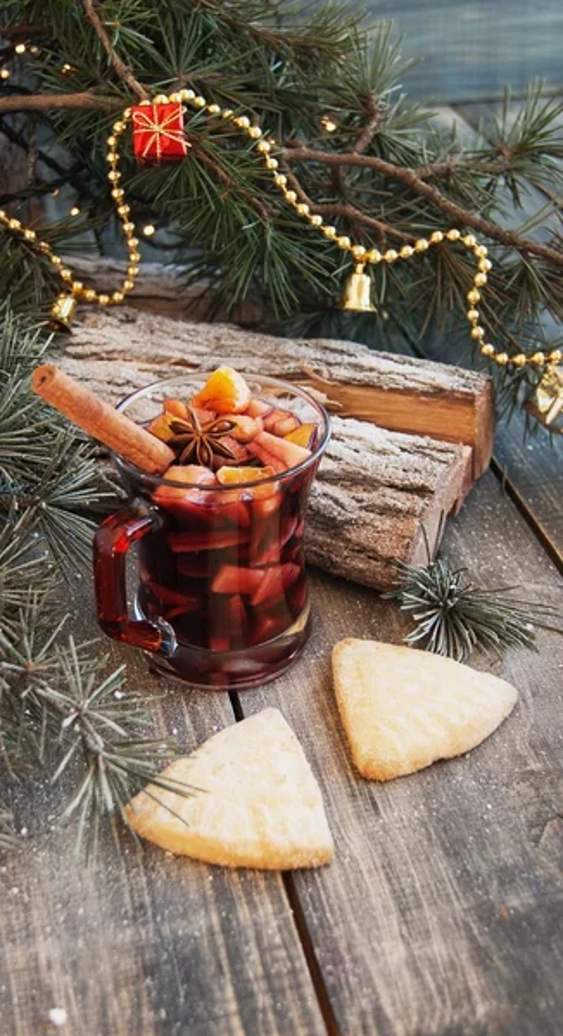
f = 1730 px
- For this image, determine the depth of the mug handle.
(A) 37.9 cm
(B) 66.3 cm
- (B)
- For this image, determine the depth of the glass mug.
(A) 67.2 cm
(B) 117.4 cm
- (A)
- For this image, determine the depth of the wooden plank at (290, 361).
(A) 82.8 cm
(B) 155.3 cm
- (A)
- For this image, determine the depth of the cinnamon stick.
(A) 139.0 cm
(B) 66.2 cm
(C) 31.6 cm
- (B)
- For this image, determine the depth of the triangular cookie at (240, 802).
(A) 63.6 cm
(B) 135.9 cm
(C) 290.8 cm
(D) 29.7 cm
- (A)
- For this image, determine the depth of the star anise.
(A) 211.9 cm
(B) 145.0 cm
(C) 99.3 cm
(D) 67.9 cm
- (D)
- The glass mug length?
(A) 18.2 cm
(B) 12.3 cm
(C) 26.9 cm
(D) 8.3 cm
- (B)
